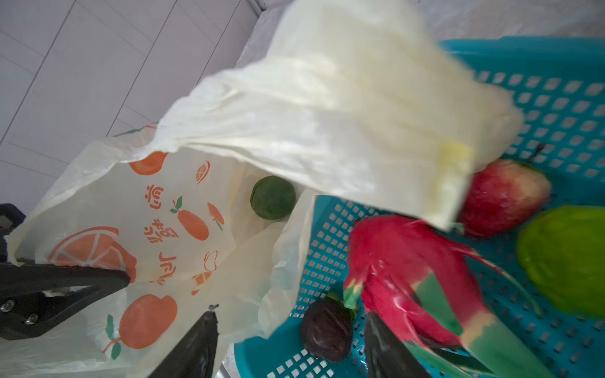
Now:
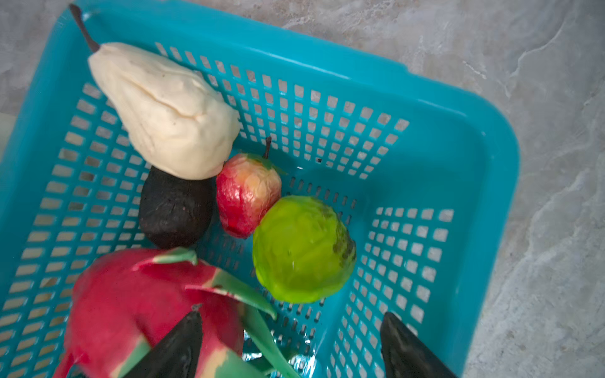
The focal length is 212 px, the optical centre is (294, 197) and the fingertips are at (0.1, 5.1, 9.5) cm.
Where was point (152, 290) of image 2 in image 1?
[427, 242]
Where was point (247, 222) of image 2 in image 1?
[501, 220]
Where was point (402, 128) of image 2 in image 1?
out of view
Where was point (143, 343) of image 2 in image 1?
[433, 274]
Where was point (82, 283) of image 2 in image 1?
[367, 226]
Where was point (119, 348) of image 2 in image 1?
[415, 272]
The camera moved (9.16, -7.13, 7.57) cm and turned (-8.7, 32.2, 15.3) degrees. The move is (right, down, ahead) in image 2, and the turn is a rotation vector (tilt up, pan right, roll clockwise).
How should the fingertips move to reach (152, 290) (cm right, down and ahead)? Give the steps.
Match in image 1: (427, 242)
Lens distortion: small
Corrected for the turn = (427, 242) rotated by (8.7, -32.2, -15.3) degrees = (296, 188)
Disparity in x = 296 - 152 = 144 px
Pixels from centre = 296 - 294 = 2 px
Depth = (focal length · move right - pixels from centre · move ahead) / disparity = (212 · 9.16 - 2 · 7.57) / 144 = (1941.92 - 15.14) / 144 = 1926.78 / 144 = 13.4 cm
Right of the camera ≈ -9.0 cm
Down from the camera ≈ 5.4 cm
From the fingertips = (right, down, depth) - fingertips = (-9.0, 5.4, 13.4) - (0.1, 5.1, 9.5) = (-9.1, 0.3, 3.9) cm
Between the fingers? no
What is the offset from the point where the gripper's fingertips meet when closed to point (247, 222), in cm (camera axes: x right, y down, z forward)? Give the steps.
Match in image 1: (501, 220)
Lens distortion: small
Corrected for the turn = (501, 220) rotated by (8.7, -32.2, -15.3) degrees = (337, 158)
Disparity in x = 337 - 247 = 90 px
Pixels from centre = 337 - 294 = 43 px
Depth = (focal length · move right - pixels from centre · move ahead) / disparity = (212 · 9.16 - 43 · 7.57) / 90 = (1941.92 - 325.51) / 90 = 1616.41 / 90 = 18.0 cm
Right of the camera = (x - centre x) · depth / focal length = (247 - 294) · 18.0 / 212 = -4.0 cm
Down from the camera = (y - centre y) · depth / focal length = (222 - 197) · 18.0 / 212 = 2.1 cm
From the fingertips = (right, down, depth) - fingertips = (-4.0, 2.1, 18.0) - (0.1, 5.1, 9.5) = (-4.1, -3.0, 8.5) cm
Between the fingers? no
